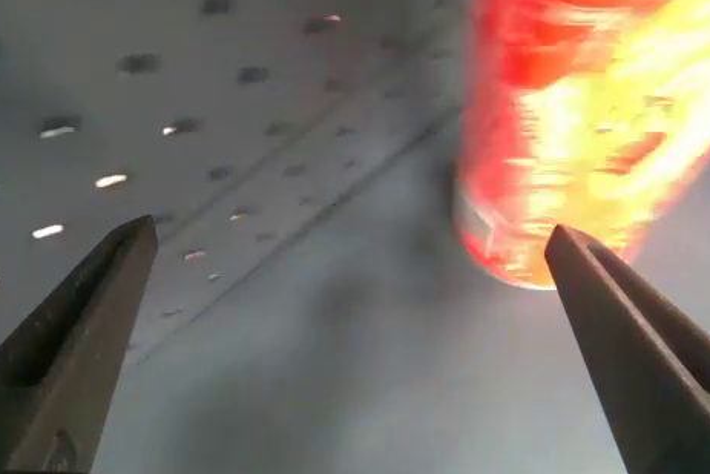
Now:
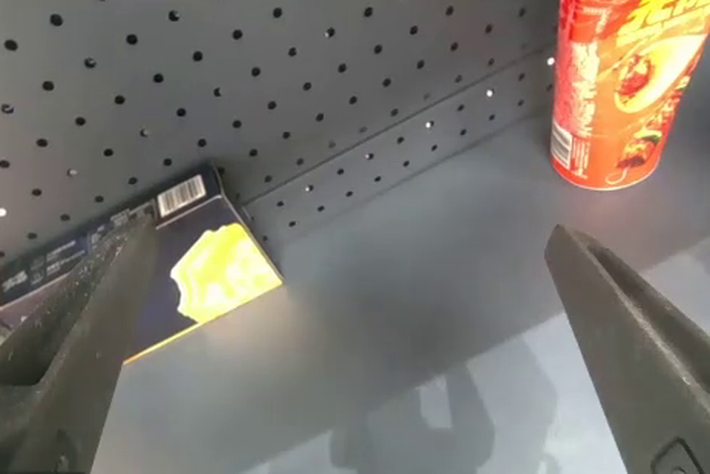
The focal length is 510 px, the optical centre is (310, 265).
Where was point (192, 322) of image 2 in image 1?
out of view
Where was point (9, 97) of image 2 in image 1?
out of view
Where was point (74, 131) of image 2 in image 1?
out of view
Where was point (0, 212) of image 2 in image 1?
out of view
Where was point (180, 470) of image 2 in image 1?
out of view
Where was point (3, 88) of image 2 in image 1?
out of view
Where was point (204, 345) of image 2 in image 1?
out of view
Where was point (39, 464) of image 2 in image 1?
on the gripper
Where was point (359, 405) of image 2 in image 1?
out of view
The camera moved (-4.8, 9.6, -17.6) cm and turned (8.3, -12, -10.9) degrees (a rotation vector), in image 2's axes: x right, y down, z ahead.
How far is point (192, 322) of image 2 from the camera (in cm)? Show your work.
In image 1: out of view, so can't triangulate
Estimated depth ≈ 38.5 cm
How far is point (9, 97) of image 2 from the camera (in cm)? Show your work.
In image 1: out of view, so can't triangulate
Estimated depth ≈ 26.0 cm
